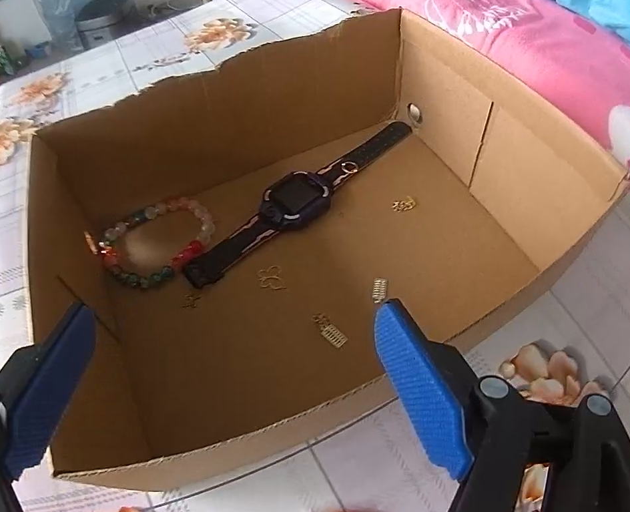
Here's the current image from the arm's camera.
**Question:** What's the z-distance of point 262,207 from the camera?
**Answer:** 11.8 inches.

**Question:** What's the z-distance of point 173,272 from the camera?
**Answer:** 11.1 inches.

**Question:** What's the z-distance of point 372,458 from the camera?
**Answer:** 8.6 inches.

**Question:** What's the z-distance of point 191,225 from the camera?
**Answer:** 12.1 inches.

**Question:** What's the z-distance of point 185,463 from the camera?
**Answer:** 5.3 inches.

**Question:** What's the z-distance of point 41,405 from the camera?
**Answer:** 2.7 inches.

